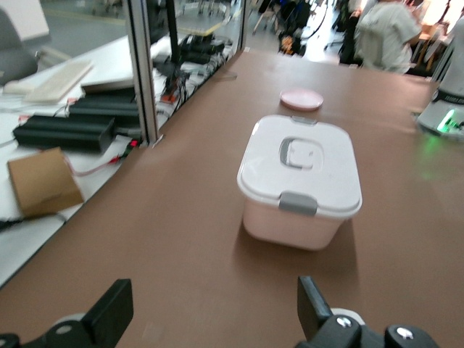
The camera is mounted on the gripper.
Tell me if the white box @ column 301, row 174 would slide into a 10 centimetres opening without touching the sides. (Y/N)

N

Camera distance of the pink plate @ column 301, row 99? (in centimeters) Round it.

119 centimetres

Need depth of the white box @ column 301, row 174 from the camera. (in centimeters) Round it.

55 centimetres

